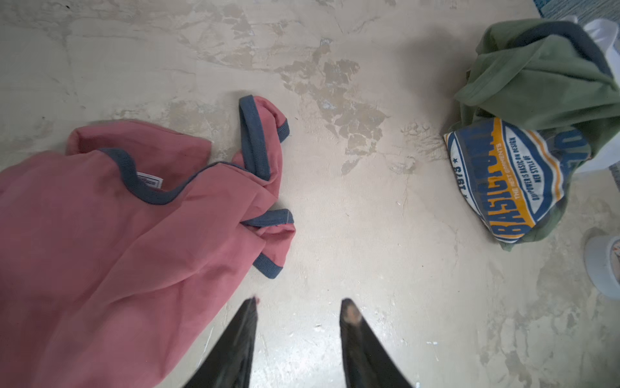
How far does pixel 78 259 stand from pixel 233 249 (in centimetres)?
10.9

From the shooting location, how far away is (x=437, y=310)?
0.285 meters

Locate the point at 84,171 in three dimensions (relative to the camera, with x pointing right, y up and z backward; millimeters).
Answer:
(-168, 11, -171)

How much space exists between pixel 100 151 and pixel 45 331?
12.5 cm

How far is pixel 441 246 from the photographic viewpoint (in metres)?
0.306

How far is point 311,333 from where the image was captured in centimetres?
25.0

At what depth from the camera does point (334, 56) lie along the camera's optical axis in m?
0.335

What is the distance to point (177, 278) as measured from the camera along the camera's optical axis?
0.169 meters

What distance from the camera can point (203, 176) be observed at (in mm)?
199

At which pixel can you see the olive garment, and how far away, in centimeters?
[536, 84], 24.2 centimeters

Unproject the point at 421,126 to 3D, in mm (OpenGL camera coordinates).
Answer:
(195, 90, -342)

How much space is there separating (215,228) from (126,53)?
0.831 feet

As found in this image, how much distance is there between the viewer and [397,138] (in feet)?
1.075

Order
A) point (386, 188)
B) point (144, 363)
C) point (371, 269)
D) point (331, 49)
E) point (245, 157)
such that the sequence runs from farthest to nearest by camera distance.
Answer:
1. point (331, 49)
2. point (386, 188)
3. point (371, 269)
4. point (245, 157)
5. point (144, 363)

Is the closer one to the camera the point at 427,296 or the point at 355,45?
the point at 427,296

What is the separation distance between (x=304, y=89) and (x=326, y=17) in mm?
133

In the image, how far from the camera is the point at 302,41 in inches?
12.93

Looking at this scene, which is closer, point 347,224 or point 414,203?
point 347,224
